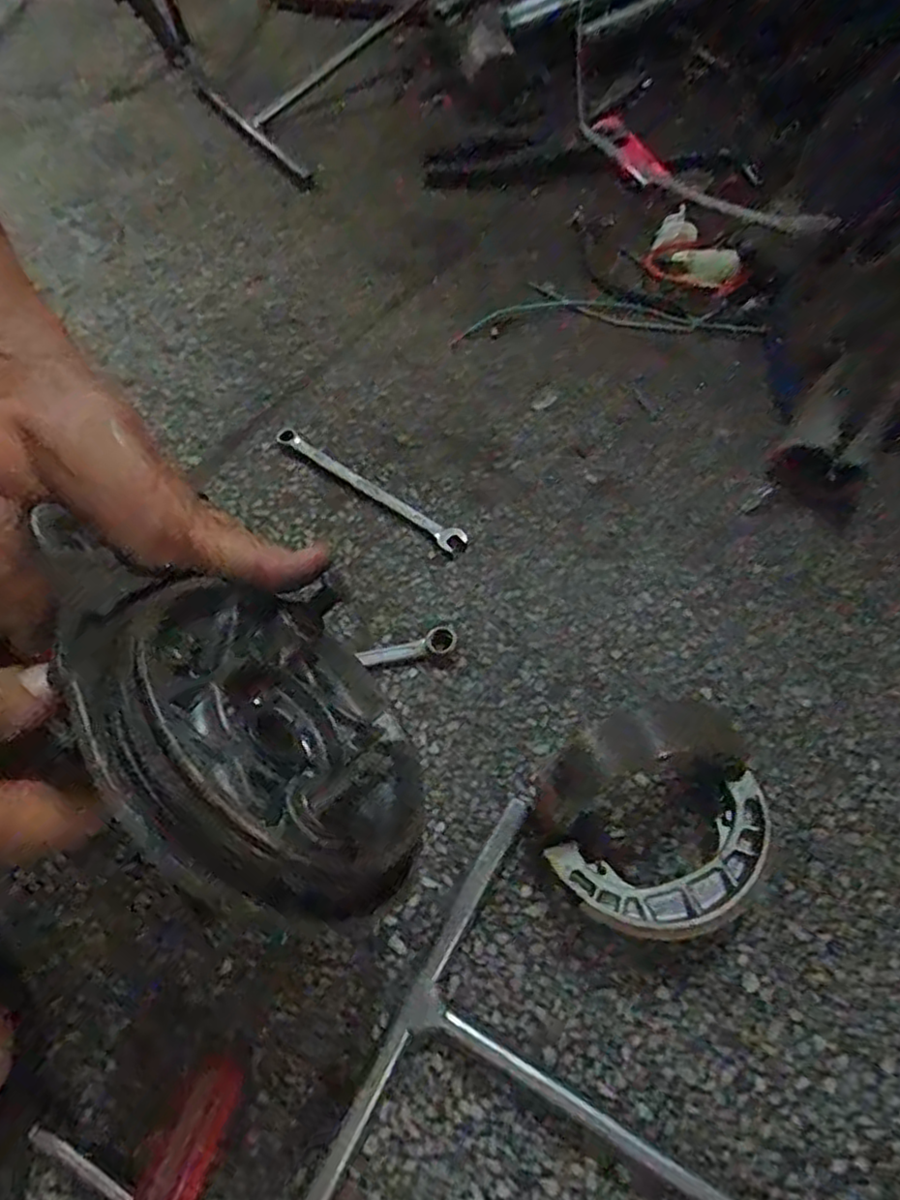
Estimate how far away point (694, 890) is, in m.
0.288
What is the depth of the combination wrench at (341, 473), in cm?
40.5
